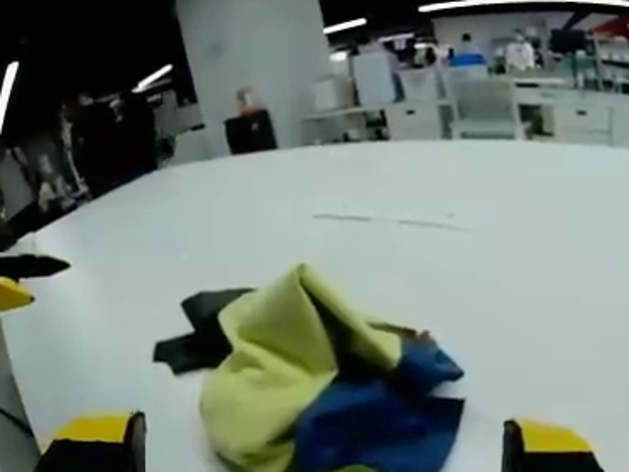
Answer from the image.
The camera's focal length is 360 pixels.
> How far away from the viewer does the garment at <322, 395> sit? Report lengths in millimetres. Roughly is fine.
Approximately 224 millimetres.
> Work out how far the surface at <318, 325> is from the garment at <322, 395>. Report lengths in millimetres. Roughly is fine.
roughly 55 millimetres
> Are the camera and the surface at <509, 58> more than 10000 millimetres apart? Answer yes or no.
no
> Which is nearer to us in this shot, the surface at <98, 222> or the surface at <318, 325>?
Going with the surface at <318, 325>.
